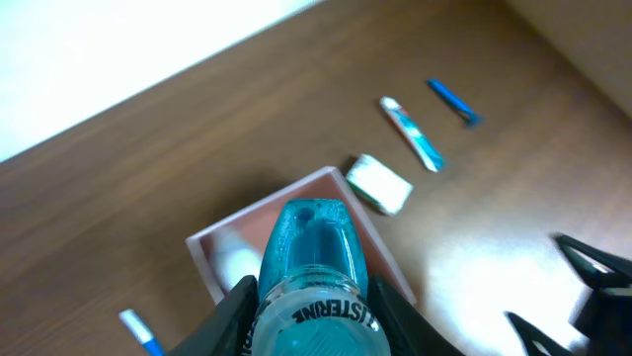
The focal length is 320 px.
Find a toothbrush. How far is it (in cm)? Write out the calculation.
Location: (427, 152)
Opposite edges: (385, 97), (439, 169)
Size in pixels = sqrt((439 - 385)^2 + (169 - 97)^2) = 90 px
Physical size ≈ 15.2 cm
Distance = focal length * physical size / size in pixels = 320 * 15.2 / 90 = 54.0 cm
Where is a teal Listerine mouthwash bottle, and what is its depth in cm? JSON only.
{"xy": [314, 321], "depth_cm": 6.7}
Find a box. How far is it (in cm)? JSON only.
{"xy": [323, 184], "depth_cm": 43.4}
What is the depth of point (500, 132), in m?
0.596
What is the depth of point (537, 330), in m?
0.294
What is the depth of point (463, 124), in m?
0.588
